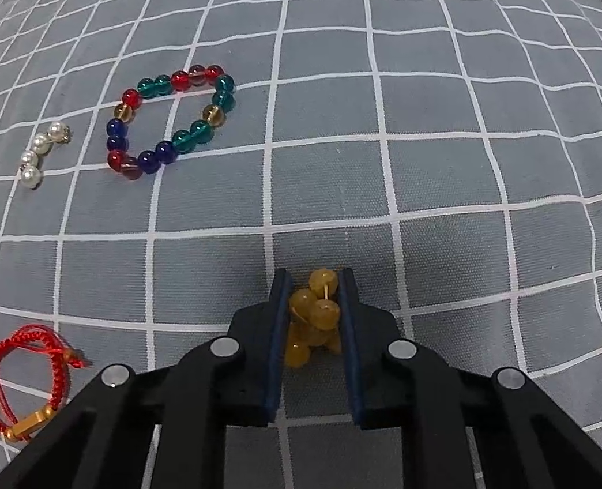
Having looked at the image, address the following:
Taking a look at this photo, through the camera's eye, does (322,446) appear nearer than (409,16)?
Yes

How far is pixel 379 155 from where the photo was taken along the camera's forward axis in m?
0.14

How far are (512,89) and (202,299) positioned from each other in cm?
18.1

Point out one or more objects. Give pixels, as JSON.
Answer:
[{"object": "multicoloured glass bead bracelet", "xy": [170, 123]}, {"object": "short pearl string", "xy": [41, 151]}, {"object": "yellow amber bead bracelet", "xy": [315, 314]}]

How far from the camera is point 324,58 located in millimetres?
161

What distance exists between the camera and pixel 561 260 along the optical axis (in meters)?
0.13

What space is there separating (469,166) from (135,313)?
6.06 inches

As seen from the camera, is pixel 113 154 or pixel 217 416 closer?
pixel 217 416

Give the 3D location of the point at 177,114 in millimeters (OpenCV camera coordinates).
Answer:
(-60, -61, 156)

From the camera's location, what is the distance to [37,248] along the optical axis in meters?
0.14

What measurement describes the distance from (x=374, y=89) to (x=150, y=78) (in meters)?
0.12

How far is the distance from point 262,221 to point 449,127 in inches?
3.70

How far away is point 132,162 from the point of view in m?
0.14

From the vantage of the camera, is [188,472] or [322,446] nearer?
[188,472]

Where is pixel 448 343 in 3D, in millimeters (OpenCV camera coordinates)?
(55, 39, 124)

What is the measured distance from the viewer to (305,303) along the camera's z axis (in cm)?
11.5

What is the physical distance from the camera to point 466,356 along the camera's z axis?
12.2 centimetres

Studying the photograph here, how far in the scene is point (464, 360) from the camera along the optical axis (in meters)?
0.12
